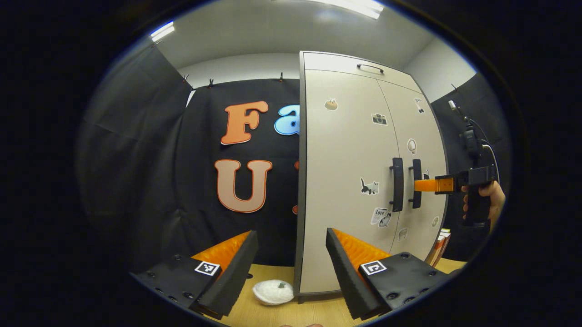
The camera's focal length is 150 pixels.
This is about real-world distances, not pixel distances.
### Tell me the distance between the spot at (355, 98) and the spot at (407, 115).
19.6cm.

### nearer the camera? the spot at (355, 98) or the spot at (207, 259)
The spot at (207, 259).

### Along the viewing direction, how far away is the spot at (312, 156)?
32.8cm.

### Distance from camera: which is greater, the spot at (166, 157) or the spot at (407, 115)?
The spot at (166, 157).

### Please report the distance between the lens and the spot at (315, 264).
28.3cm.

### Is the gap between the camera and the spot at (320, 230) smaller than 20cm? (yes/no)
No.

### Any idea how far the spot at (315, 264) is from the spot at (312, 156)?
30.8cm.

